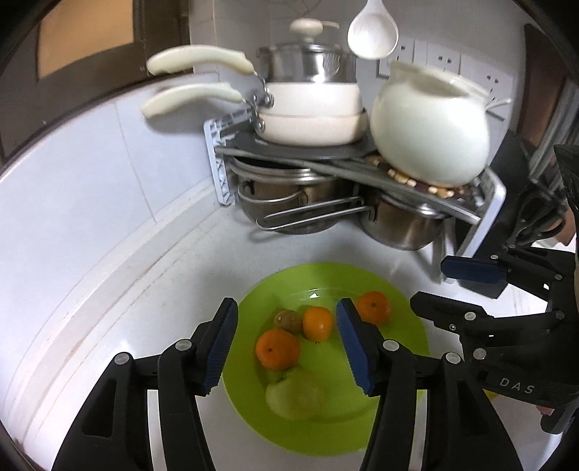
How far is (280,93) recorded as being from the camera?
0.758 feet

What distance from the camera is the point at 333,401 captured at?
17.3 centimetres

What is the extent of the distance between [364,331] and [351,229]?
28.6 centimetres

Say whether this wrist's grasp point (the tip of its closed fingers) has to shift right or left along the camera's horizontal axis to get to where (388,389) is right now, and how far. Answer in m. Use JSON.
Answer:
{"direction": "right", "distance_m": 0.032}

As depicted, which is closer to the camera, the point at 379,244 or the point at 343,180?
the point at 343,180

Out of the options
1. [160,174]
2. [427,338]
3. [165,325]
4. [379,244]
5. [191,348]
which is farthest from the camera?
[379,244]

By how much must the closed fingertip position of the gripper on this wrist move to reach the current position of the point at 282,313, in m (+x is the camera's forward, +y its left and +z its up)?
(0.094, 0.005, -0.037)

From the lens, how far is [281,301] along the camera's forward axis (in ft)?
0.83

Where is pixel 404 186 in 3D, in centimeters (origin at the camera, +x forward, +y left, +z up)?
(21.4, -12.8, 6.3)

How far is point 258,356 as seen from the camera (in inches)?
7.39

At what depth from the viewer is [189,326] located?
0.779 ft

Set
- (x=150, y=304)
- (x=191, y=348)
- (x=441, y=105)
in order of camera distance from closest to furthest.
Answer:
(x=191, y=348) → (x=441, y=105) → (x=150, y=304)

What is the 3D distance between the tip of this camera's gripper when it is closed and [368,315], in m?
0.12

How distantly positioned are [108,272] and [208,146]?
24.1 centimetres

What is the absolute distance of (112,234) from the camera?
0.24 meters

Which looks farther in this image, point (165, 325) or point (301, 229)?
point (301, 229)

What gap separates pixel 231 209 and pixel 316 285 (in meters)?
0.23

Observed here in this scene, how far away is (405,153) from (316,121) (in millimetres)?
113

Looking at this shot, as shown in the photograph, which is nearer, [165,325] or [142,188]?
[165,325]

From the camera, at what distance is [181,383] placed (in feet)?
0.18

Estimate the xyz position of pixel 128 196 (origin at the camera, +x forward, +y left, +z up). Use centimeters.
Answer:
(24.5, 22.0, 6.7)

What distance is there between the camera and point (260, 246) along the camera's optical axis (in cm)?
33.4

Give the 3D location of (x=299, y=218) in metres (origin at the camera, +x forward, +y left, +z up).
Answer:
(0.283, -0.016, 0.034)

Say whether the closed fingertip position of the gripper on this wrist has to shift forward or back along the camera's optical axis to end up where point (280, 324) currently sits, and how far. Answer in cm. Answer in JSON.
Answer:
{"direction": "forward", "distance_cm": 8.7}

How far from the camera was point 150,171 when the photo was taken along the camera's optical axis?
263 millimetres

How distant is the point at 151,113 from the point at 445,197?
362 mm

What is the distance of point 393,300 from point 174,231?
334 millimetres
